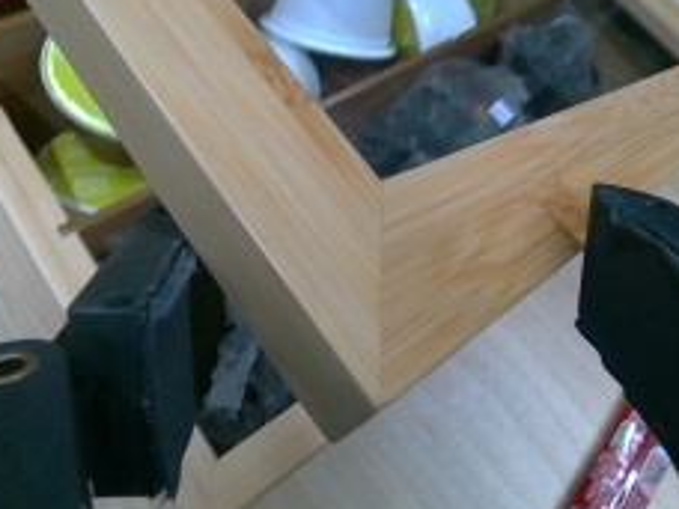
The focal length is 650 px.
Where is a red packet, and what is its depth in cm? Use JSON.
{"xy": [611, 483], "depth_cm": 22.6}
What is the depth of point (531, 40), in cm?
22.7
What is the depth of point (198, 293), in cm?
8.5
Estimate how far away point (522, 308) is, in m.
0.26
